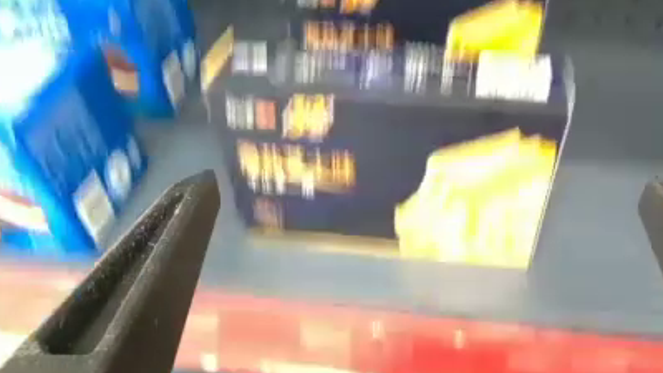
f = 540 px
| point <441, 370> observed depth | 26.7 cm. |
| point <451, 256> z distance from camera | 28.0 cm. |
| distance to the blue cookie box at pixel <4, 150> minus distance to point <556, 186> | -5.3 cm. |
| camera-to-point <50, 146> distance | 27.6 cm. |
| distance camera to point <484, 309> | 26.0 cm. |
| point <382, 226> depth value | 27.7 cm. |
